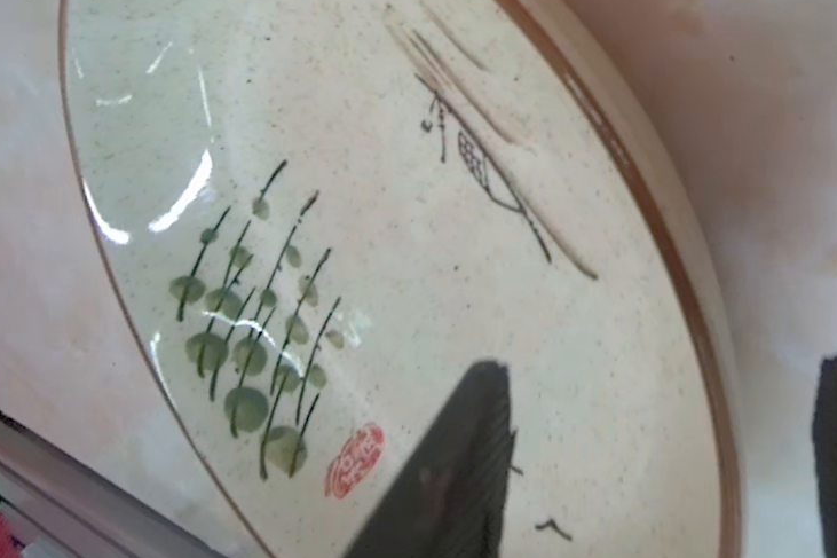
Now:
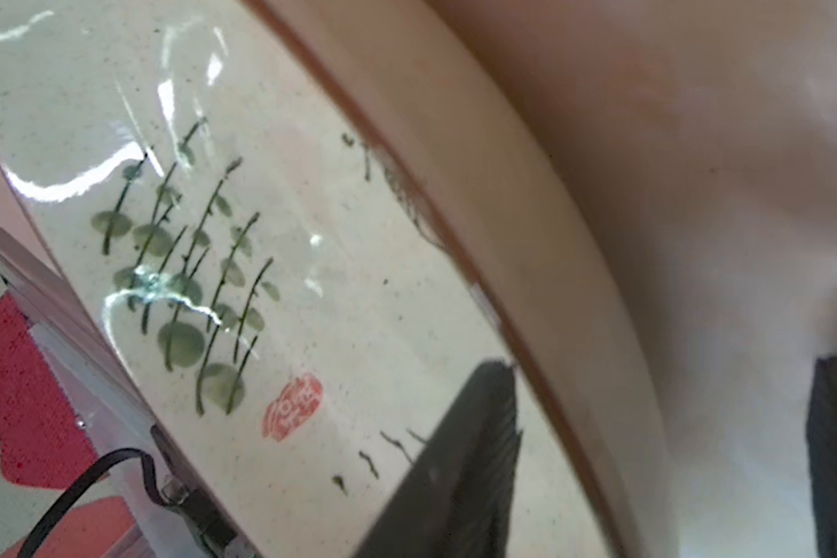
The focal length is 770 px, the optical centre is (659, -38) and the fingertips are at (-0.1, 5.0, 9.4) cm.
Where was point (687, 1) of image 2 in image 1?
out of view
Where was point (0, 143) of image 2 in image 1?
[99, 207]
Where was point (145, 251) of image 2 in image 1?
[217, 313]
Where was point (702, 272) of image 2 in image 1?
[733, 158]
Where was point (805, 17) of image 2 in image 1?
out of view
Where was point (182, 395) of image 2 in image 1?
[247, 462]
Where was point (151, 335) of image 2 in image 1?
[218, 401]
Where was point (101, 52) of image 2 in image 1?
[195, 112]
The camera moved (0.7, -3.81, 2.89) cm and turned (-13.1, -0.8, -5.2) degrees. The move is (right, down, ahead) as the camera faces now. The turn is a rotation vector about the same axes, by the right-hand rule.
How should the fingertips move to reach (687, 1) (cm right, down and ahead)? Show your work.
Match in image 1: out of view, so can't triangulate
Estimated depth ≈ 9.0 cm
Right of the camera = (x - centre x) × depth / focal length = (687 - 659) × 9.0 / 770 = 0.3 cm
Down from the camera = (y - centre y) × depth / focal length = (1 - (-38)) × 9.0 / 770 = 0.5 cm
Offset = (right, down, depth) - fingertips = (0.3, 0.5, 9.0) - (-0.1, 5.0, 9.4) = (0.4, -4.5, -0.4) cm
Between the fingers? no
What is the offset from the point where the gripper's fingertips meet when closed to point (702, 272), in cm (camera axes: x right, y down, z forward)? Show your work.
Match in image 1: (733, 158)
Lens distortion: small
With the camera's turn undone = (733, 158) rotated by (13.1, 0.8, 5.2) degrees = (732, -16)
Disparity in y = -16 - 272 = -288 px
Pixels from centre = -16 - (-38) = 22 px
Depth = (focal length × move down - pixels from centre × move ahead) / disparity = (770 × (-3.81) - 22 × 2.89) / (-288) = (-2933.7 - 63.58) / (-288) = -2997.28 / (-288) = 10.4 cm
Right of the camera ≈ 0.6 cm
Down from the camera ≈ 3.9 cm
Offset = (right, down, depth) - fingertips = (0.6, 3.9, 10.4) - (-0.1, 5.0, 9.4) = (0.7, -1.1, 1.0) cm
Between the fingers? maybe
